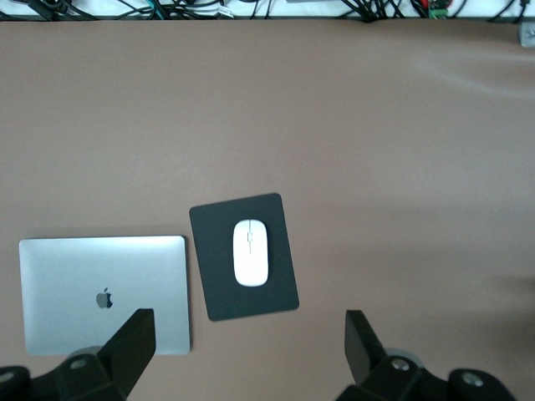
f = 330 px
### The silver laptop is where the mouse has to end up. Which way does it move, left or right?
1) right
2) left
2) left

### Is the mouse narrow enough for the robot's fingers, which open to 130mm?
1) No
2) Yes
2) Yes

